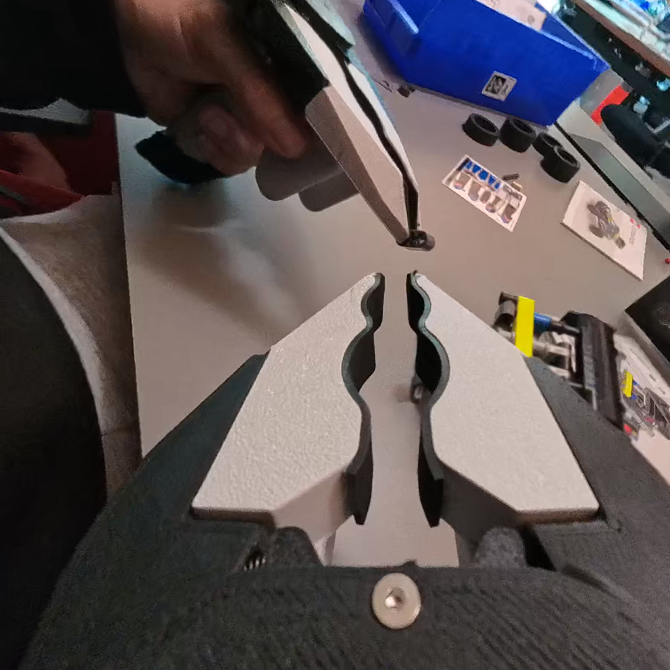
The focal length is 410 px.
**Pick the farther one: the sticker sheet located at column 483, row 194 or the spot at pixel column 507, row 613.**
The sticker sheet located at column 483, row 194

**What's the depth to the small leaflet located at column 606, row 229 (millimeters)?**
421 mm

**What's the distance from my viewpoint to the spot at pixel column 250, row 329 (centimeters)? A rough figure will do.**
21 cm

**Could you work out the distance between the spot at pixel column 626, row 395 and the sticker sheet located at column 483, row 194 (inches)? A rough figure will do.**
9 in

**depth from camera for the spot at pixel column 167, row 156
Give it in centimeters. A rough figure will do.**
23 cm

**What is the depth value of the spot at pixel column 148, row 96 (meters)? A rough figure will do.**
0.21 m

